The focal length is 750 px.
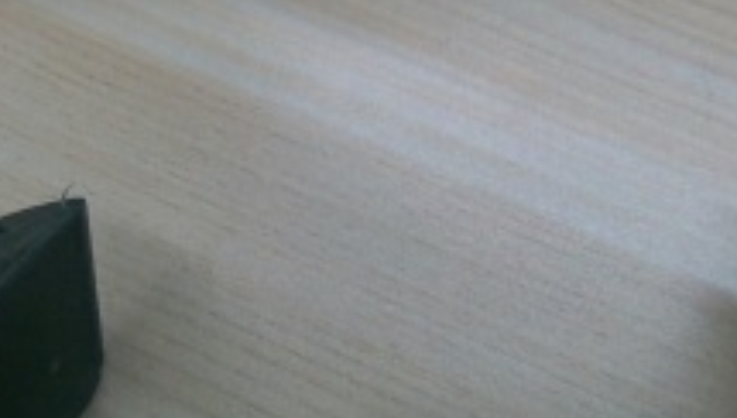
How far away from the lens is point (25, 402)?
0.232 feet

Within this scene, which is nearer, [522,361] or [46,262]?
[46,262]

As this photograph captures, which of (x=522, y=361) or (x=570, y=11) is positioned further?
(x=570, y=11)

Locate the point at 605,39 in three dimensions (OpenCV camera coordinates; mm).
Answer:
(39, -28, 121)

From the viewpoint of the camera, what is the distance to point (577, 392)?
97 mm

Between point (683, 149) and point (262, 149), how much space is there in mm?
64

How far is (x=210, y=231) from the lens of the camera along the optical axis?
0.353 ft

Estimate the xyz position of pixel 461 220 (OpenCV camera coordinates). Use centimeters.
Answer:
(1.3, 0.2, 10.8)

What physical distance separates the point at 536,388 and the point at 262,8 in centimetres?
7.5

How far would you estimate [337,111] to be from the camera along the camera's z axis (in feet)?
0.380

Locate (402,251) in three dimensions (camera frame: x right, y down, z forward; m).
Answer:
(0.005, 0.006, 0.106)

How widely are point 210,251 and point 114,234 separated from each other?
0.56 inches

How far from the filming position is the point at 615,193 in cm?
10.9

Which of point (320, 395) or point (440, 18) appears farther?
point (440, 18)

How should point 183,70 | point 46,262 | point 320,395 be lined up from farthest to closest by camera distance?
point 183,70 → point 320,395 → point 46,262

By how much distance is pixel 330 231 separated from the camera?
0.107 metres

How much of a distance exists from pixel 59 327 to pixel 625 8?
0.327ft

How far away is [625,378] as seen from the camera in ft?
0.321

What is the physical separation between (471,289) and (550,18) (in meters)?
0.050

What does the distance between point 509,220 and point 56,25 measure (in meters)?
0.081

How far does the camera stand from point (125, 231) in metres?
0.108

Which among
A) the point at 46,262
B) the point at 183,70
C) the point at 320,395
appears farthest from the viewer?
the point at 183,70

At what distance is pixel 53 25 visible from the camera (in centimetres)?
12.4
